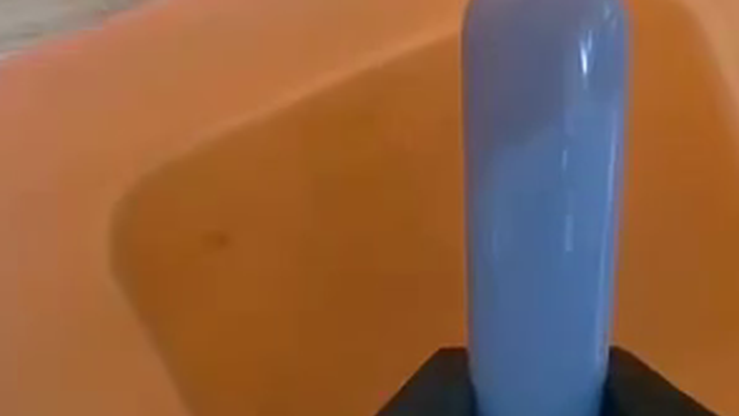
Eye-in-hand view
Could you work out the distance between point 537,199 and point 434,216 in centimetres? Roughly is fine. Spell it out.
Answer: Six centimetres
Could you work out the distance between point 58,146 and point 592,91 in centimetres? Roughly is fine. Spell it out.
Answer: Nine centimetres
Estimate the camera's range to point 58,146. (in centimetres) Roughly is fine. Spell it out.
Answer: Fourteen centimetres
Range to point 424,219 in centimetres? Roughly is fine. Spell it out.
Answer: Fourteen centimetres
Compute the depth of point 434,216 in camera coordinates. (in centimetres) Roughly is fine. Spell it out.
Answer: Fourteen centimetres
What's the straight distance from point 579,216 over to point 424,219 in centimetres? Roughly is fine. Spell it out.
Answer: Six centimetres
